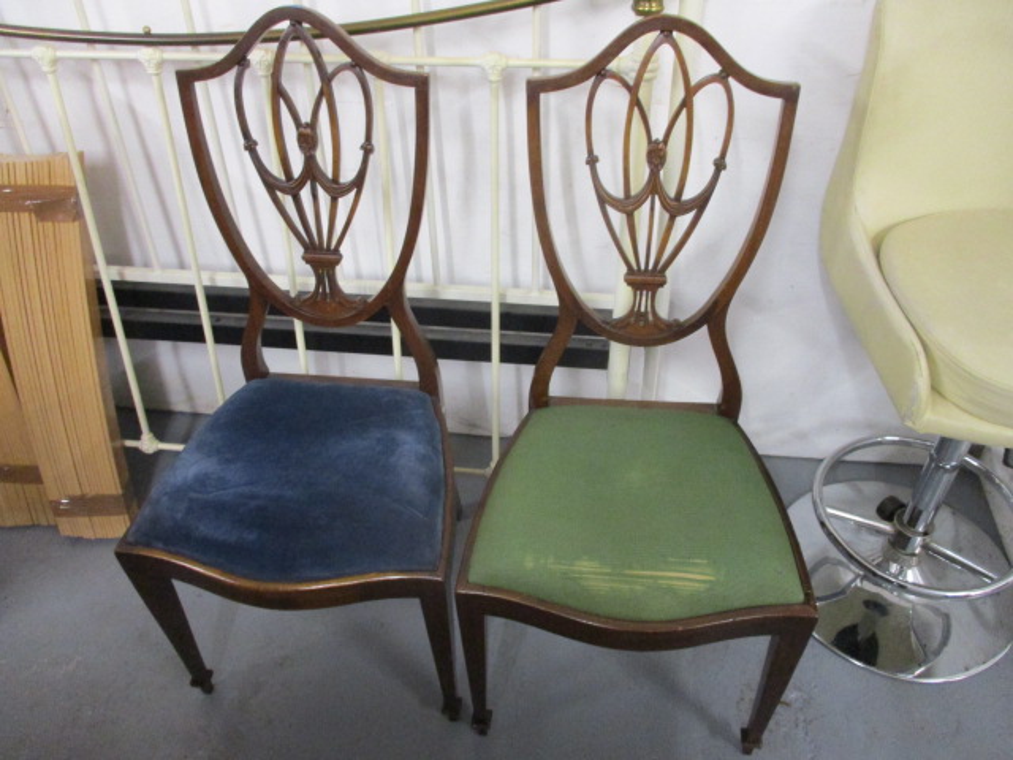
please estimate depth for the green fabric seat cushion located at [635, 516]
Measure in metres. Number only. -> 1.245
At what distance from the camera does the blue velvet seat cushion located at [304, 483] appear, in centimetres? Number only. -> 131.4
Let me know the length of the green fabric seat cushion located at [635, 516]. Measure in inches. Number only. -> 16.0
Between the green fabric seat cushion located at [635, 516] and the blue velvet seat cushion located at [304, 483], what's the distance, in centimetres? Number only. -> 47.2
